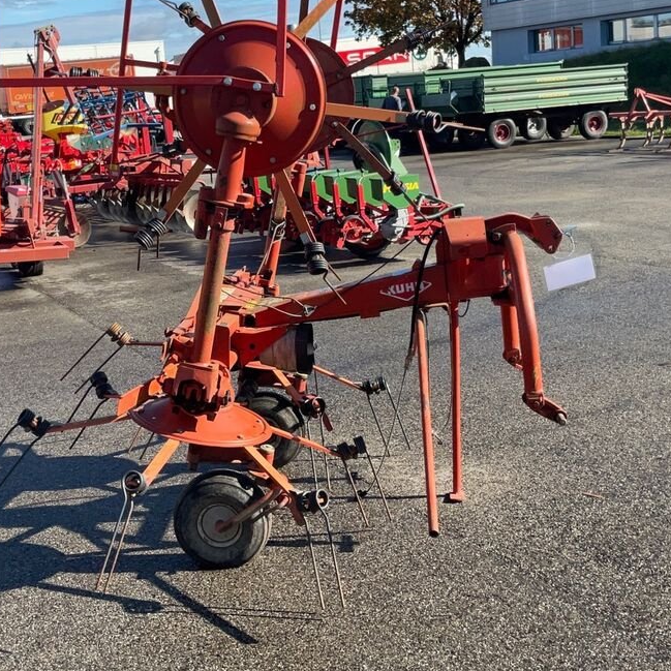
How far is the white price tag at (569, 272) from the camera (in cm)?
409.4
